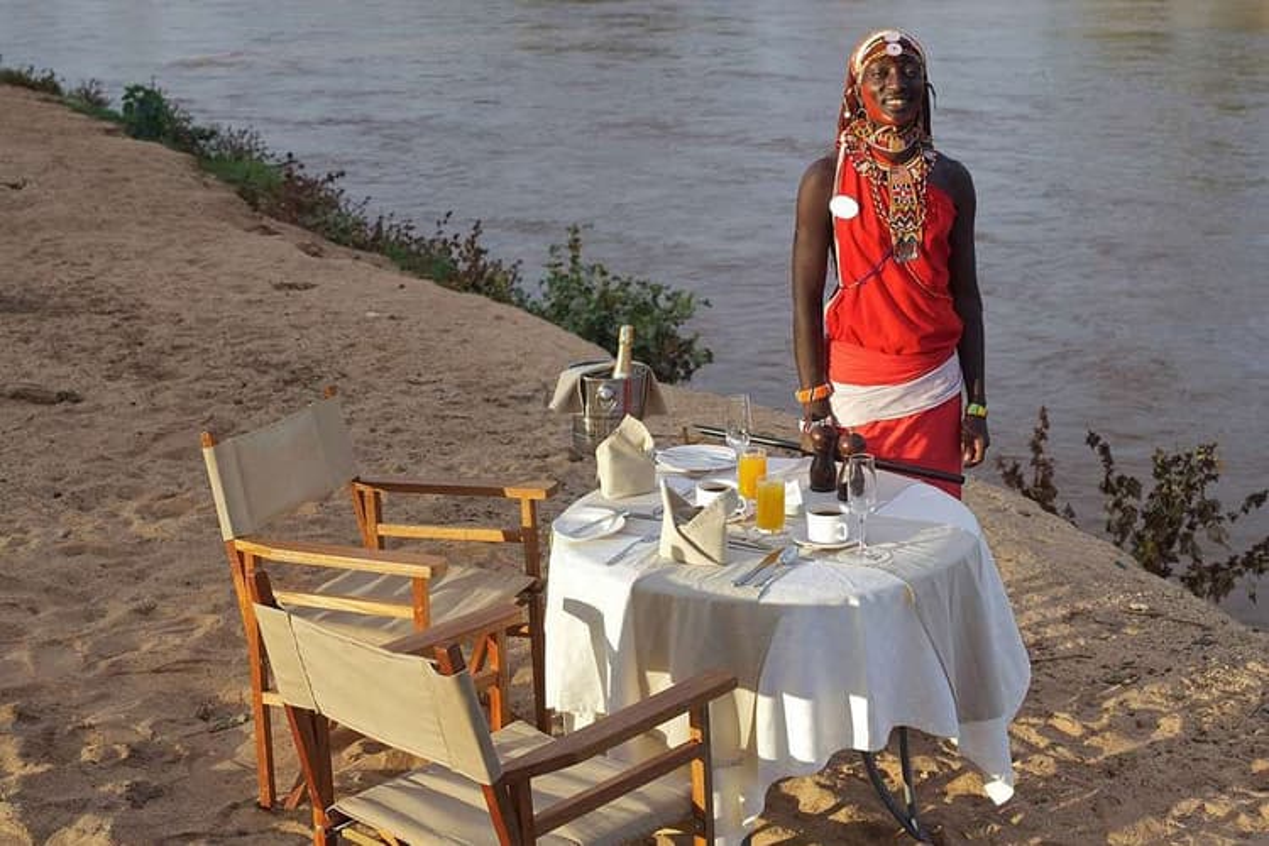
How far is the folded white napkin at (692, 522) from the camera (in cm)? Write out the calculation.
Edges: (666, 481), (666, 559)
True size ≈ 17.8 cm
Size in the image = 559 - 481 = 78 px
Focal length ≈ 1690 px
Depth = focal length * true size / size in the image = 1690 * 17.8 / 78 = 385.7 cm
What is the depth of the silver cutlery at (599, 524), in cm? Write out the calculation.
Edges: (570, 534), (627, 518)
True size ≈ 14.2 cm
Size in the image = sqrt((627 - 570)^2 + (534 - 518)^2) = 59 px
Depth = focal length * true size / size in the image = 1690 * 14.2 / 59 = 406.7 cm
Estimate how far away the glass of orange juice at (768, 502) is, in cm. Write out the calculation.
Edges: (772, 478), (769, 532)
True size ≈ 13.0 cm
Size in the image = sqrt((772 - 769)^2 + (532 - 478)^2) = 54 px
Depth = focal length * true size / size in the image = 1690 * 13.0 / 54 = 406.9 cm
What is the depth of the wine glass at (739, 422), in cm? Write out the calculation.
Edges: (741, 394), (737, 457)
True size ≈ 16.5 cm
Size in the image = sqrt((741 - 737)^2 + (457 - 394)^2) = 63 px
Depth = focal length * true size / size in the image = 1690 * 16.5 / 63 = 442.6 cm
